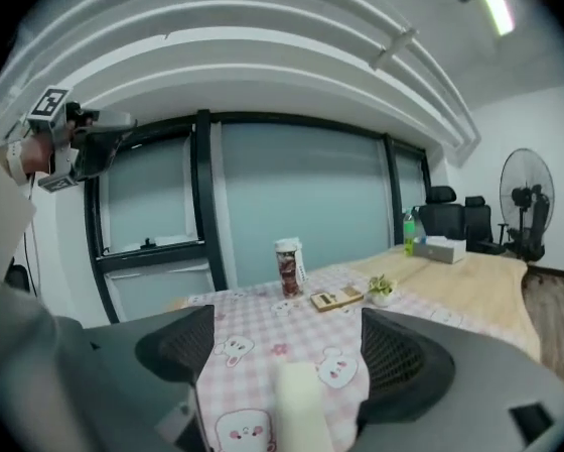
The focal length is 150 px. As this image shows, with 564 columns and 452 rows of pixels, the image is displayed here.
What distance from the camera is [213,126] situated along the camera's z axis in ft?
2.928

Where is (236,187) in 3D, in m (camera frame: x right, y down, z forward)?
(-0.306, -0.260, 0.987)

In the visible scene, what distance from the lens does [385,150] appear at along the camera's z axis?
1286mm

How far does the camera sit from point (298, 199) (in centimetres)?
110.0

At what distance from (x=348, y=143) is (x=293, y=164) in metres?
0.606

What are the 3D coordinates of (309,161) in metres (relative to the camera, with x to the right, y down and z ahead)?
(0.210, -0.496, 1.119)

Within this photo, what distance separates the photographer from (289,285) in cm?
44.6

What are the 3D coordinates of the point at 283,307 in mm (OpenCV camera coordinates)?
(3, 239, 413)

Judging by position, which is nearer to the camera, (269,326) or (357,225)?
(269,326)

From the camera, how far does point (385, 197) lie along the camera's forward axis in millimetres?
1335

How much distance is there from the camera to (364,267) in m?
0.610

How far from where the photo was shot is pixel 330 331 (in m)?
0.280

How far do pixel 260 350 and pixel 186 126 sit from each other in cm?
118.0

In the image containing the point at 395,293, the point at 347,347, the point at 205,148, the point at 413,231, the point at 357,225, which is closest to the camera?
the point at 347,347

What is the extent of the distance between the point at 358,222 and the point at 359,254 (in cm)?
29.0

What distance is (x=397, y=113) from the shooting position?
3.194ft

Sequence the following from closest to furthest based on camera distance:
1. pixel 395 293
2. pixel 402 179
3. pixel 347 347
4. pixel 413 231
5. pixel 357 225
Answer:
pixel 347 347, pixel 395 293, pixel 413 231, pixel 357 225, pixel 402 179

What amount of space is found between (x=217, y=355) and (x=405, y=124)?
193.8 cm

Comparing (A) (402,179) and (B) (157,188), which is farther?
(A) (402,179)

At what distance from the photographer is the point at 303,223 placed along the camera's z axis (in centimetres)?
111.1

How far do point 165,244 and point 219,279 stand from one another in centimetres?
42.7

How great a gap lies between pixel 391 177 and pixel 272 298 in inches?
61.12

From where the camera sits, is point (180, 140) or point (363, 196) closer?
point (180, 140)
